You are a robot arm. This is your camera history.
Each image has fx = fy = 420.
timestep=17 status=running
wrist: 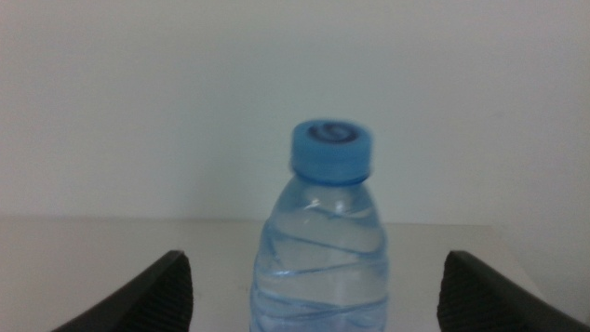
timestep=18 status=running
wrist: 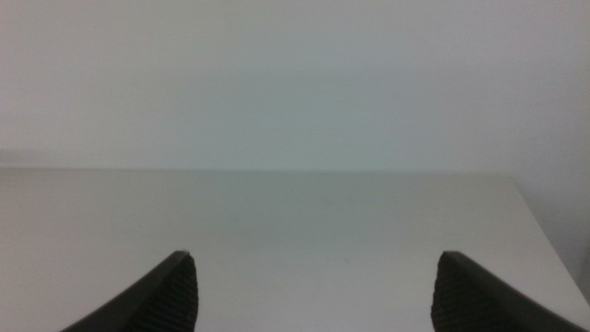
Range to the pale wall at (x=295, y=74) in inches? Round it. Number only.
24
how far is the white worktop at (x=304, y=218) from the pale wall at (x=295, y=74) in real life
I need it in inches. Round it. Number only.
8
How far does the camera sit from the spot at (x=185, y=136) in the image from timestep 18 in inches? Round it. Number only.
27
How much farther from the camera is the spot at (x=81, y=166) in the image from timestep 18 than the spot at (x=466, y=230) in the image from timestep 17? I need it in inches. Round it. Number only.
14
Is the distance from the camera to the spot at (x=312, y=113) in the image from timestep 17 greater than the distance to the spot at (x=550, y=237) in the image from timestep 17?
no
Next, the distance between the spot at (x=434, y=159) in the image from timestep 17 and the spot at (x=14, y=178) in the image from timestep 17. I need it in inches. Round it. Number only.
15
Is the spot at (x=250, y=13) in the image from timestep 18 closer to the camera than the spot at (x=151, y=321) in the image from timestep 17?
no
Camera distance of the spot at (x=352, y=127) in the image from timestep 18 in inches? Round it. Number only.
25
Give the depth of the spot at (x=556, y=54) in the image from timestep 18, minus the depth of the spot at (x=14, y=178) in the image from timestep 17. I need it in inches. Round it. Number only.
7
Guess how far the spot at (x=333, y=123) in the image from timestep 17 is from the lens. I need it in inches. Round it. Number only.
14
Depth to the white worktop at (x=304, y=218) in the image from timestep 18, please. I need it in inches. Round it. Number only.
22
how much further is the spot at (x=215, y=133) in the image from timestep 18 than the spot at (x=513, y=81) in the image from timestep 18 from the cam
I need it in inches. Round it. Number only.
4
